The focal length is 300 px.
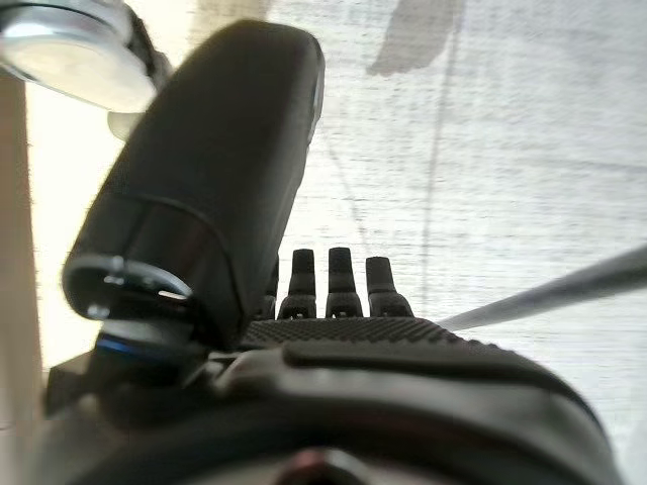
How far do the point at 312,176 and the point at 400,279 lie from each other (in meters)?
0.29

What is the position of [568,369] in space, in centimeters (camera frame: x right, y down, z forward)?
(69.1, 33.0, 77.3)

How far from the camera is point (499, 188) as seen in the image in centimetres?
60.0

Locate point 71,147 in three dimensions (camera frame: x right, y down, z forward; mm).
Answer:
(-374, -154, 501)

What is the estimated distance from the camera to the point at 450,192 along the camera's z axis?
1.963ft

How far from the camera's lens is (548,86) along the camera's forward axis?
55.1cm

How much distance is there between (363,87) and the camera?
53.8cm

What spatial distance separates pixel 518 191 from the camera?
603mm

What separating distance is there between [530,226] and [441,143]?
0.861ft

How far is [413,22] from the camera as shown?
0.51m

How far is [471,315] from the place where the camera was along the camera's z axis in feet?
2.23

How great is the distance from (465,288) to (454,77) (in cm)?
41.9

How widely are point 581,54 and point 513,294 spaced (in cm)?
47.4

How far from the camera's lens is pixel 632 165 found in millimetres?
595

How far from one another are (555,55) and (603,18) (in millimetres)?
102

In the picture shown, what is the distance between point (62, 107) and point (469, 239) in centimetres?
77.0

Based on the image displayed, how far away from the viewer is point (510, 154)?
1.910 feet

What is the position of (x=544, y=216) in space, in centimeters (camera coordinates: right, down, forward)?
(49.9, -4.9, 61.9)
